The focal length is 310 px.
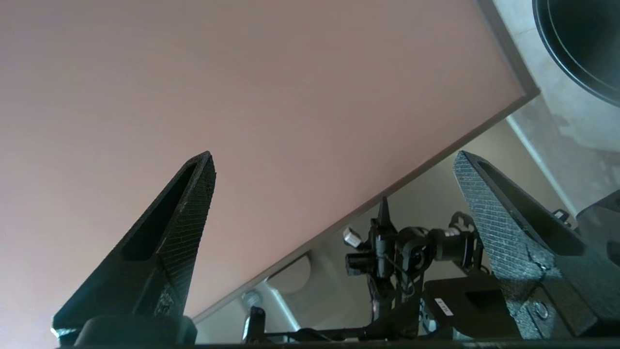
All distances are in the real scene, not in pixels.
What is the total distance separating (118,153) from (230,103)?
34.1cm

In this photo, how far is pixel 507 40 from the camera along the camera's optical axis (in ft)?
2.80

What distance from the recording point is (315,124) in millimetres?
896

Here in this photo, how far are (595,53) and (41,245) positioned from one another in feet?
4.30

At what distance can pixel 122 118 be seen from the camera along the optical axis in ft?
2.79

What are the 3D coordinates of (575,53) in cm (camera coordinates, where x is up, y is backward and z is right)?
(17.4, -43.3, 37.3)

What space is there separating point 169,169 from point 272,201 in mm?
306

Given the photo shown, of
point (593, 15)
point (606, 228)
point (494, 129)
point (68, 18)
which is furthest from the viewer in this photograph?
point (494, 129)

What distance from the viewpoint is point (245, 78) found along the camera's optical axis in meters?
0.86

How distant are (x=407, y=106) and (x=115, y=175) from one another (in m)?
0.86

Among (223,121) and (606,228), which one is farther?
(223,121)

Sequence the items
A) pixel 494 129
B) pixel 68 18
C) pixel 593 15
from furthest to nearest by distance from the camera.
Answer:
pixel 494 129 → pixel 68 18 → pixel 593 15

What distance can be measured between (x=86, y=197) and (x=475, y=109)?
1151mm

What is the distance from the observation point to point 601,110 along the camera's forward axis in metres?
0.73

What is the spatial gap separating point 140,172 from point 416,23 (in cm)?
87.8

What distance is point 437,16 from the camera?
0.86m

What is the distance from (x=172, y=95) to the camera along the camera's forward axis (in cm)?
84.7

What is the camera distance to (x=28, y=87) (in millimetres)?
814

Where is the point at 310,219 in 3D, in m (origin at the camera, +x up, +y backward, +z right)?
(-0.131, -0.952, -0.003)

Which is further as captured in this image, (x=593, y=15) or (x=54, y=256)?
(x=54, y=256)

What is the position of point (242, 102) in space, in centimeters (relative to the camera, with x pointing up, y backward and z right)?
(20.6, -86.9, -19.0)

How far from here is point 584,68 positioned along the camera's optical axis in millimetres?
432
